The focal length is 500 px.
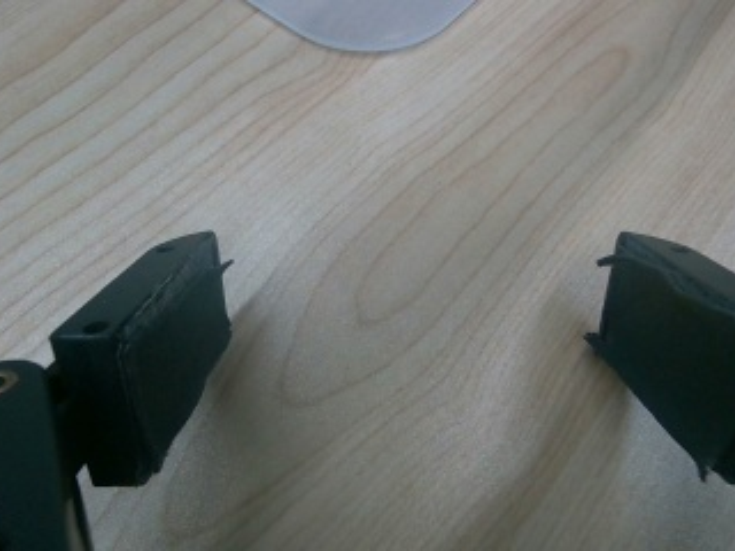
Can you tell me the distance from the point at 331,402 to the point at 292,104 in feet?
0.247

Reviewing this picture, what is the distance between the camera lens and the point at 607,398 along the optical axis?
96 millimetres

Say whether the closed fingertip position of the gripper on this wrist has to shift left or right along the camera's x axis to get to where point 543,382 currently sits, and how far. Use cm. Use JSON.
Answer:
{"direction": "right", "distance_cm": 2.2}

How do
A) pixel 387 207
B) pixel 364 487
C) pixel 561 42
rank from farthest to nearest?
pixel 561 42 → pixel 387 207 → pixel 364 487

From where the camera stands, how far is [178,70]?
131 millimetres

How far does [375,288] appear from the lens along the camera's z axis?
0.106m

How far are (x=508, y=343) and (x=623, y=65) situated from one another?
8.6 cm

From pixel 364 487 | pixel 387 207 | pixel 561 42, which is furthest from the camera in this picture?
pixel 561 42

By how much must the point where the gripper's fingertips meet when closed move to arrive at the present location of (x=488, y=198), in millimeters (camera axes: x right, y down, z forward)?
(15, -24, 2)

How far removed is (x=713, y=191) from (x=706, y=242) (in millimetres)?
14

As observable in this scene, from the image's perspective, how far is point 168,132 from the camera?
123 millimetres

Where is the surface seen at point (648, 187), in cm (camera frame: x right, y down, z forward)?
(6.7, -2.1, 11.6)

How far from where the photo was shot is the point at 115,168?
118mm

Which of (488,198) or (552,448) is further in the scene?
(488,198)

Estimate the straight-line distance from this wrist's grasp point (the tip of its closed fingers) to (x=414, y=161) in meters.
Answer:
0.034

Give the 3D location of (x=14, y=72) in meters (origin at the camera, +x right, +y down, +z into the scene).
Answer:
(-0.093, -0.053, 0.131)

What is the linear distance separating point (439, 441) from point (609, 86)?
101 mm

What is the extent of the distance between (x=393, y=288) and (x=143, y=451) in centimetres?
5.7

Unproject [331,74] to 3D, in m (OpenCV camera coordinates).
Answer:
(-0.009, -0.053, 0.130)

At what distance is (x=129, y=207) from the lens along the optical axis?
0.375 ft

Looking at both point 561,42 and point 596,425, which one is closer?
point 596,425

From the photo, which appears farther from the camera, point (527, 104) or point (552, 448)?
point (527, 104)

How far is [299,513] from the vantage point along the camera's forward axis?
88 mm

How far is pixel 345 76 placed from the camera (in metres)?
0.129

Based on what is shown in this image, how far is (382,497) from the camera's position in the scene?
8.9cm

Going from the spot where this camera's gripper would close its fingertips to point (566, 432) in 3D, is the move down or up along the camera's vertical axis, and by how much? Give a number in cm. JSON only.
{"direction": "down", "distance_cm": 2.3}
